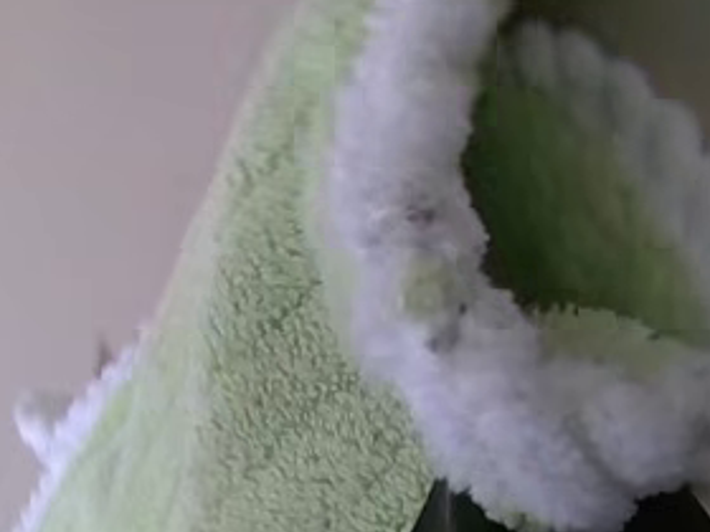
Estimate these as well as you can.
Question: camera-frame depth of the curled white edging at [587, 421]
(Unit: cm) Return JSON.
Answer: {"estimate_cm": 6.7}

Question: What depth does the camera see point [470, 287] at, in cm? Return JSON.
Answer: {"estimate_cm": 7.5}

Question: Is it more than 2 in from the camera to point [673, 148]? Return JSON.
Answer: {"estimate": true}

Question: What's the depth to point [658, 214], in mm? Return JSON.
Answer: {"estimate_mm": 88}

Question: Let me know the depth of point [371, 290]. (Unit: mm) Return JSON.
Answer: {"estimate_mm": 76}

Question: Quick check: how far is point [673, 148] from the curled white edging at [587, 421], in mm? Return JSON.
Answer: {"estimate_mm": 34}

